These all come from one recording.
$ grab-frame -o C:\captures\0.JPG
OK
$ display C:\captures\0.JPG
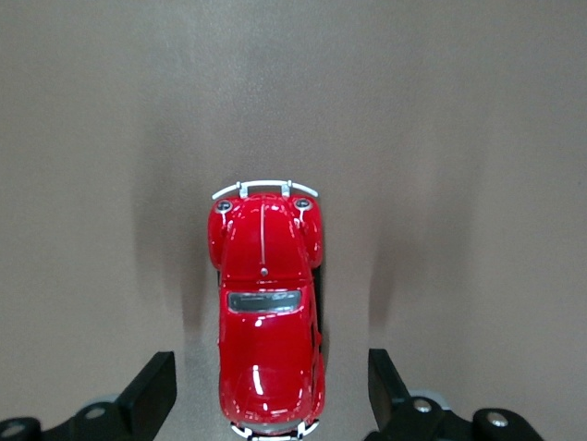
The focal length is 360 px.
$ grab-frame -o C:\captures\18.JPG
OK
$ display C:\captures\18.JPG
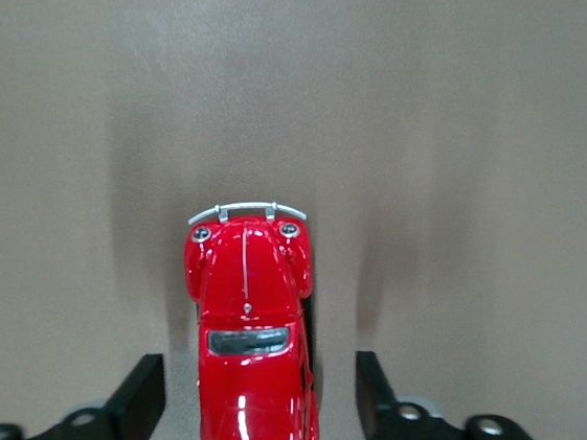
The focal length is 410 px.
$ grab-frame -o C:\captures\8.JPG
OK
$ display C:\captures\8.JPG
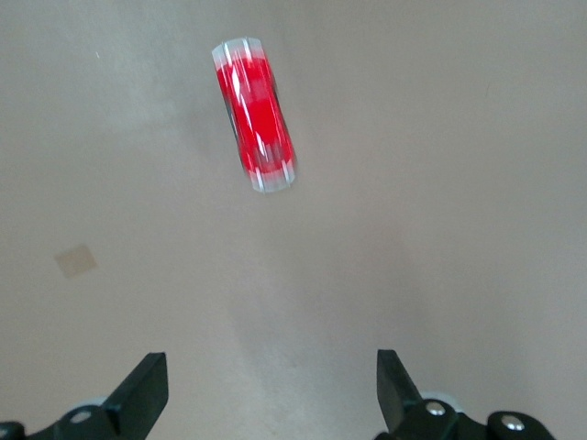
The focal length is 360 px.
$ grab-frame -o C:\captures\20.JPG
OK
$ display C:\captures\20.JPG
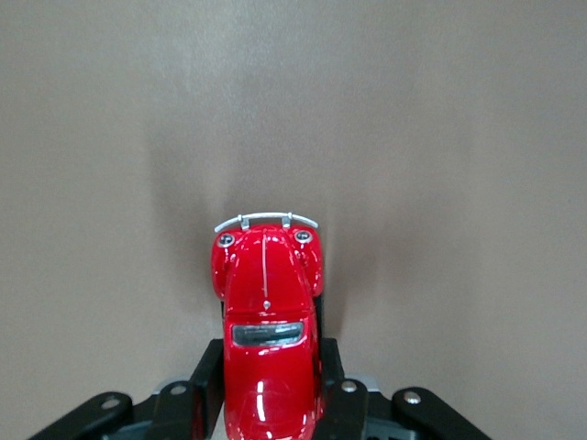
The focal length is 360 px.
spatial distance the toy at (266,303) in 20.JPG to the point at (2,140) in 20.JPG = 13.3 centimetres
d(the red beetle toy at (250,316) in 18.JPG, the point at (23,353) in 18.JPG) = 10.2 centimetres
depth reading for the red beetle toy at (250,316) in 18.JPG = 13.4 centimetres
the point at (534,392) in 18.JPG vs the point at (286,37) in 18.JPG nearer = the point at (286,37) in 18.JPG
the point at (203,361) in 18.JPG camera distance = 13.4 centimetres
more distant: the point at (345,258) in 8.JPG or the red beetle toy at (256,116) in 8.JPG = the point at (345,258) in 8.JPG
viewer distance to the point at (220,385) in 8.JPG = 34.0 centimetres
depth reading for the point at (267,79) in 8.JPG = 30.0 centimetres
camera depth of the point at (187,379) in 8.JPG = 33.5 centimetres
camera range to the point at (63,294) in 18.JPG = 15.9 centimetres
